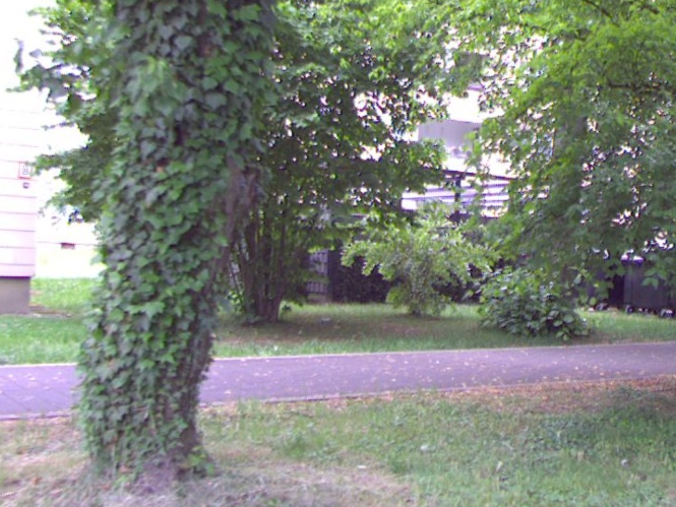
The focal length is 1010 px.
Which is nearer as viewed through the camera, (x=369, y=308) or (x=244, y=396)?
(x=244, y=396)

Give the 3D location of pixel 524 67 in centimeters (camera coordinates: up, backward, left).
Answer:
(128, -716, -135)

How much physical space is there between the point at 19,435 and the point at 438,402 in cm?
323

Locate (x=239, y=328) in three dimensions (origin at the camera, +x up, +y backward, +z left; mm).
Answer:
(-1041, -14722, 1377)

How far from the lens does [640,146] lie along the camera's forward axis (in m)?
6.60

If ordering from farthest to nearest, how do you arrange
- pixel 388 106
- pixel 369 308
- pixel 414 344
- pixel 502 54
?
pixel 369 308
pixel 388 106
pixel 414 344
pixel 502 54

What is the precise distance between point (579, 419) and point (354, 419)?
5.56 feet

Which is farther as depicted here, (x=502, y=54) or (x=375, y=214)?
(x=375, y=214)

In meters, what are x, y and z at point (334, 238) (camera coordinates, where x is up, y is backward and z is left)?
(0.26, -18.36, 0.01)

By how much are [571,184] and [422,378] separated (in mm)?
3208

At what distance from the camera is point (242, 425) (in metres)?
7.13

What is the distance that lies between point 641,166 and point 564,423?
2040mm

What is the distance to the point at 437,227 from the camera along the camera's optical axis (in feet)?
60.6

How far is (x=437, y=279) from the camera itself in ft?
59.9

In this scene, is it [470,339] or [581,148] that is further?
[470,339]

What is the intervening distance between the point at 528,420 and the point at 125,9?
14.6 ft

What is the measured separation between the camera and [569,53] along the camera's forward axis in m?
6.48

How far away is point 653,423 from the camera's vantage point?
7182mm

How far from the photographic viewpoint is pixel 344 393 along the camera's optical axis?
8529mm

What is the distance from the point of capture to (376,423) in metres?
7.45

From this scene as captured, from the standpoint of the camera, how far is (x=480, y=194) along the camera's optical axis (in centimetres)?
605

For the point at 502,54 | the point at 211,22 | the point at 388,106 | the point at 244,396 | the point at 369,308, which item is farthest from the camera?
the point at 369,308

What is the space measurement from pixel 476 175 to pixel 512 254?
1.75 metres
